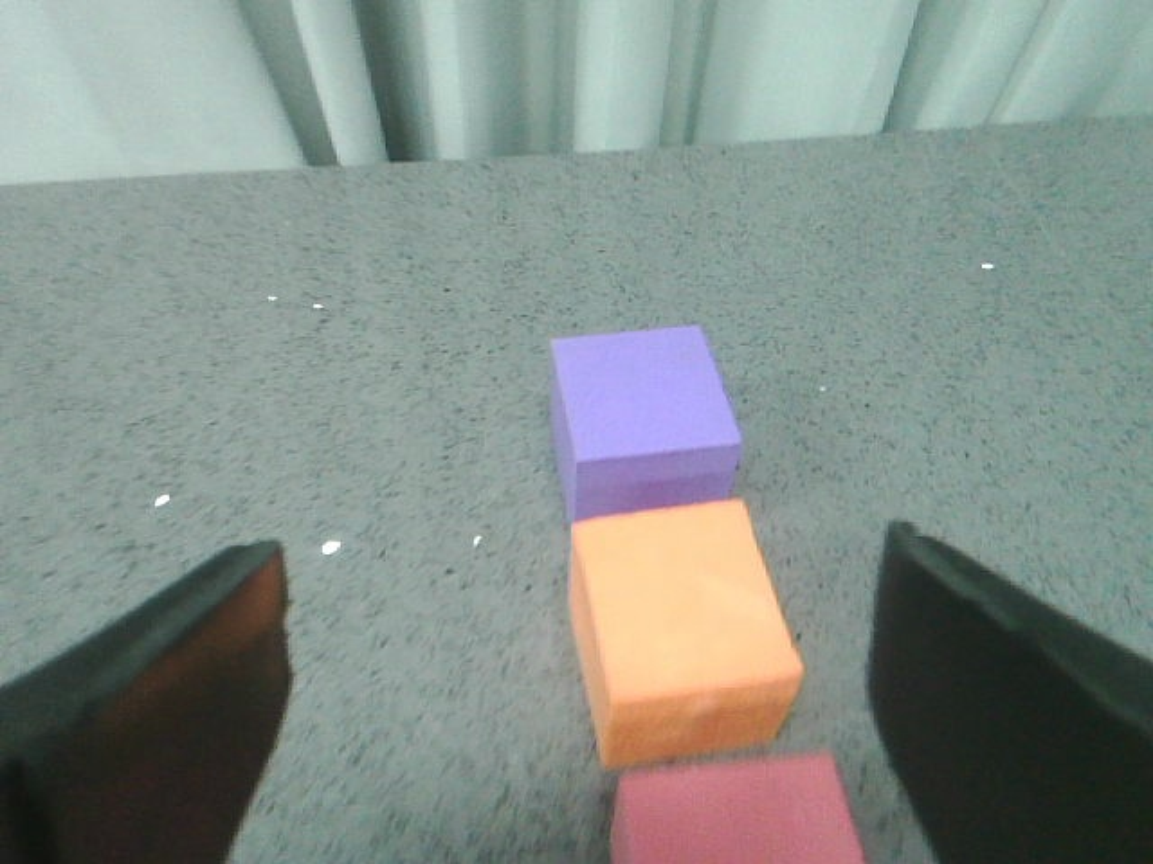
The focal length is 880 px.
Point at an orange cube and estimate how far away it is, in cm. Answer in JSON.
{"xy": [690, 661], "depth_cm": 25.8}
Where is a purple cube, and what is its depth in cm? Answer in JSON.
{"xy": [645, 436], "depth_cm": 31.3}
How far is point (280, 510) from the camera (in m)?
0.360
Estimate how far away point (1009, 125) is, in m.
0.558
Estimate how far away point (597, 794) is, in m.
0.289
